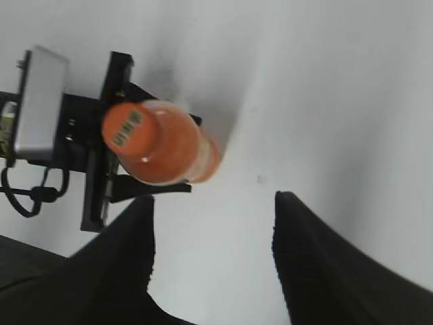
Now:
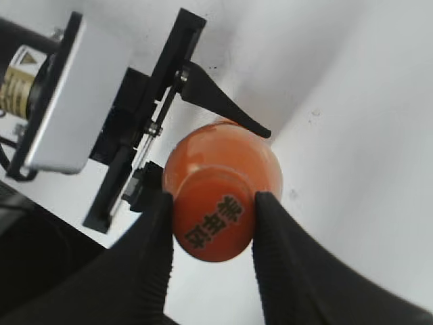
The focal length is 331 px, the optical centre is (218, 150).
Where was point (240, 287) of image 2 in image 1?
[241, 275]
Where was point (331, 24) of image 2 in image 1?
[242, 42]
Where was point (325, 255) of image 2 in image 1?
on the gripper
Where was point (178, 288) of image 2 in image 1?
[190, 294]
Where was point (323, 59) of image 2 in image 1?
[245, 68]
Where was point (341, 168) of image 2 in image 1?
[289, 145]
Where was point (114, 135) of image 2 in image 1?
[81, 143]
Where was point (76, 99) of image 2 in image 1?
[39, 106]
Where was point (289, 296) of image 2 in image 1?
on the gripper
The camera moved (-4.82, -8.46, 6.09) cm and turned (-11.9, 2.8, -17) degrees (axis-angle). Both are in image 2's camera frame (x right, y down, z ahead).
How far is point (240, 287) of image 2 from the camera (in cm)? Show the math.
Match in image 1: (241, 275)
Lens distortion: small
Corrected for the turn = (241, 275) rotated by (11.9, -2.8, 17) degrees = (198, 201)
Shift in y = 201 - 287 = -86 px
Pixels from centre = 201 - 150 = 51 px
Depth = (focal length * move down - pixels from centre * move ahead) / shift = (331 * (-8.46) - 51 * 6.09) / (-86) = (-2800.26 - 310.59) / (-86) = -3110.85 / (-86) = 36.2 cm
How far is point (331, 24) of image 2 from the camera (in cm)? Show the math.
Match in image 1: (242, 42)
Lens distortion: small
Corrected for the turn = (242, 42) rotated by (11.9, -2.8, 17) degrees = (271, -28)
Shift in x = 271 - 331 = -60 px
Pixels from centre = 271 - 218 = 53 px
Depth = (focal length * move right - pixels from centre * move ahead) / shift = (331 * (-4.82) - 53 * 6.09) / (-60) = (-1595.42 - 322.77) / (-60) = -1918.19 / (-60) = 32.0 cm
